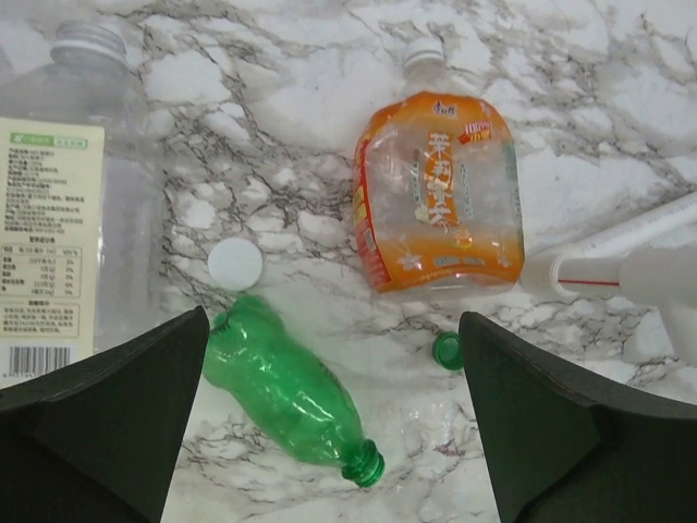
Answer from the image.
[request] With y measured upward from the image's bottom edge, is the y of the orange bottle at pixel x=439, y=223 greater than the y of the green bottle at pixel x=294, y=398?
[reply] yes
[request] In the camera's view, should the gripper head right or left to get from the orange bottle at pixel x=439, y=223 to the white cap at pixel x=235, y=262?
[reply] left
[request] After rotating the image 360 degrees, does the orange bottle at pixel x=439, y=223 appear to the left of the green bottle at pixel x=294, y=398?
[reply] no
